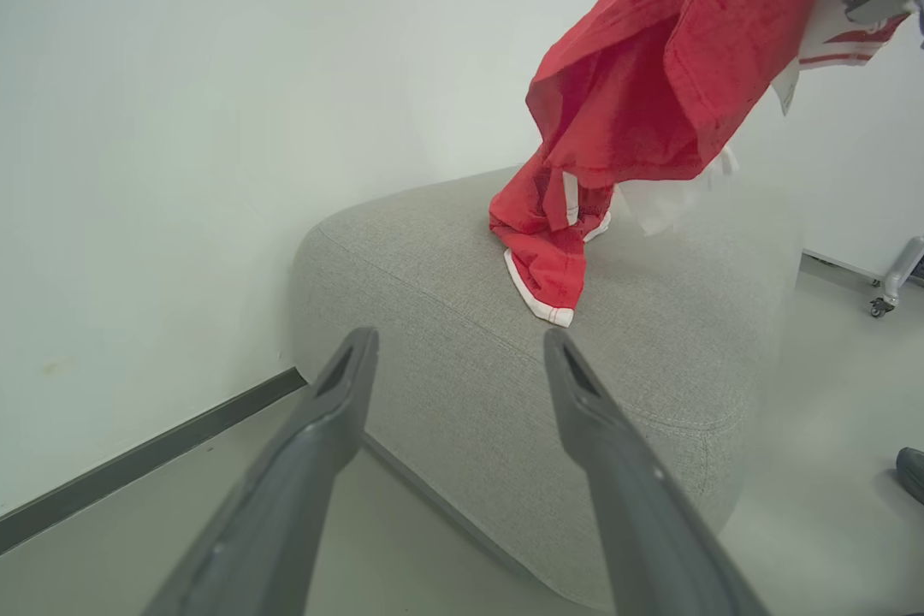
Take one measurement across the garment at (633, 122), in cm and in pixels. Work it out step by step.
True size ~ 15.2 cm
Edges: (550, 48), (694, 176)
Size in pixels = sqrt((694 - 550)**2 + (176 - 48)**2) = 193 px
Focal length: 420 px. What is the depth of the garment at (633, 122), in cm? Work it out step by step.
Depth = focal length * true size / size in pixels = 420 * 15.2 / 193 = 33.1 cm
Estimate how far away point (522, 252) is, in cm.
43.5
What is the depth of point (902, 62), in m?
1.109
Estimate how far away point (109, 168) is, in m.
0.399
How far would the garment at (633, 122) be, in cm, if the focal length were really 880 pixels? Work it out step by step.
Depth = focal length * true size / size in pixels = 880 * 15.2 / 193 = 69.3 cm
